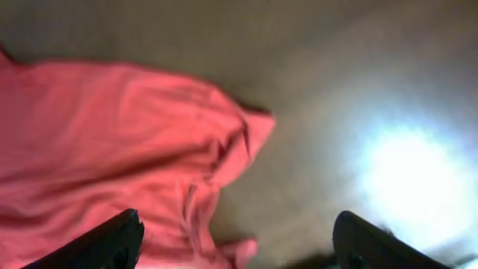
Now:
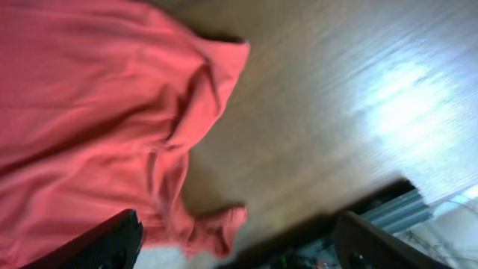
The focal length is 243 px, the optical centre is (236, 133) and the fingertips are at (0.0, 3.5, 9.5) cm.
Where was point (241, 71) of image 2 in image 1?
[268, 135]
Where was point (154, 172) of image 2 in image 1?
[191, 202]
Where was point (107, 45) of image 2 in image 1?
[176, 107]
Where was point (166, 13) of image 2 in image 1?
[223, 92]
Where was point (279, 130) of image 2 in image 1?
[291, 180]
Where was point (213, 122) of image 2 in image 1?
[243, 170]
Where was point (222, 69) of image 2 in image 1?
[255, 131]
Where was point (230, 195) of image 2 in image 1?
[246, 228]
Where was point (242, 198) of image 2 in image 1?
[255, 231]
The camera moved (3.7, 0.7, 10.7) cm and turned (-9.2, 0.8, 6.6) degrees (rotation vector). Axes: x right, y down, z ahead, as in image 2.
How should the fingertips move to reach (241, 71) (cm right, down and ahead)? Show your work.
Same point in image 1: (268, 135)
Lens distortion: small
Without the rotation = (268, 135) rotated by (9.2, -0.8, -6.6) degrees = (263, 92)
Disparity in x = 263 - 241 = 22 px
Pixels from centre = 263 - 236 = 27 px
Depth = (focal length * move right - pixels from centre * move ahead) / disparity = (243 * 3.7 - 27 * 10.7) / 22 = (899.1 - 288.9) / 22 = 610.2 / 22 = 27.7 cm
Right of the camera = (x - centre x) * depth / focal length = (241 - 236) * 27.7 / 243 = 0.6 cm
Down from the camera = (y - centre y) * depth / focal length = (71 - 133) * 27.7 / 243 = -7.1 cm
Offset = (right, down, depth) - fingertips = (0.6, -7.1, 27.7) - (0.0, 3.5, 9.5) = (0.6, -10.6, 18.2) cm
Between the fingers? no
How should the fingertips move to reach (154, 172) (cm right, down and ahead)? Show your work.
Same point in image 1: (191, 202)
Lens distortion: small
Without the rotation = (191, 202) rotated by (9.2, -0.8, -6.6) degrees = (195, 166)
Disparity in x = 195 - 154 = 41 px
Pixels from centre = 195 - 236 = -41 px
Depth = (focal length * move right - pixels from centre * move ahead) / disparity = (243 * 3.7 - (-41) * 10.7) / 41 = (899.1 - (-438.7)) / 41 = 1337.8 / 41 = 32.6 cm
Right of the camera = (x - centre x) * depth / focal length = (154 - 236) * 32.6 / 243 = -11.0 cm
Down from the camera = (y - centre y) * depth / focal length = (172 - 133) * 32.6 / 243 = 5.2 cm
Offset = (right, down, depth) - fingertips = (-11.0, 5.2, 32.6) - (0.0, 3.5, 9.5) = (-11.0, 1.7, 23.1) cm
Between the fingers? no
